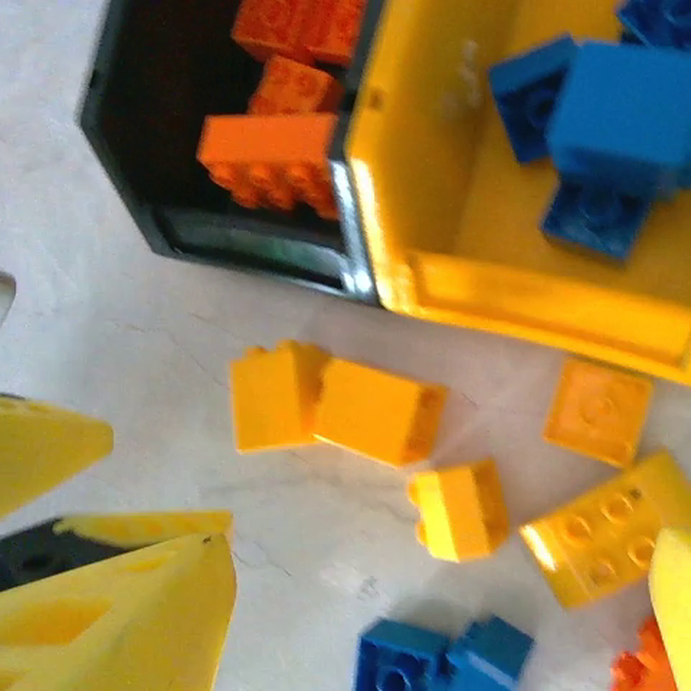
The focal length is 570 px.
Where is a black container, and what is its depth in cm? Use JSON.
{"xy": [170, 68], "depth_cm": 23.0}
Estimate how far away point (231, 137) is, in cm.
21.2
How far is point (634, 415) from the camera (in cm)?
19.7
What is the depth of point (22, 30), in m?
0.35
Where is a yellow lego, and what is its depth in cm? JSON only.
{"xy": [592, 546], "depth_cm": 19.1}
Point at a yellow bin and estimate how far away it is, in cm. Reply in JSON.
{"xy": [452, 209], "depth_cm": 22.0}
